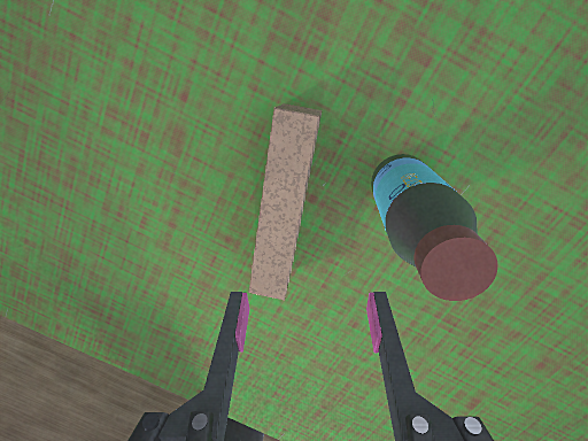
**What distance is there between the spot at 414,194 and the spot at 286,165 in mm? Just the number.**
85

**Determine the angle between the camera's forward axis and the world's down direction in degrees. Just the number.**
23

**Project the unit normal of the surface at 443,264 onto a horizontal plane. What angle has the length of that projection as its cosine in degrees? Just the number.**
90

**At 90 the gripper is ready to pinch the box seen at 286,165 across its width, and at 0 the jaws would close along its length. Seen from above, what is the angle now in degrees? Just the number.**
79

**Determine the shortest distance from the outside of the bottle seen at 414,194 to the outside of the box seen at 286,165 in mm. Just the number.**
48

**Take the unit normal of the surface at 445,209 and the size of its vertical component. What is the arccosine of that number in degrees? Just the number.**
71

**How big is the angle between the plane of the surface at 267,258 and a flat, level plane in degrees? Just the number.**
0

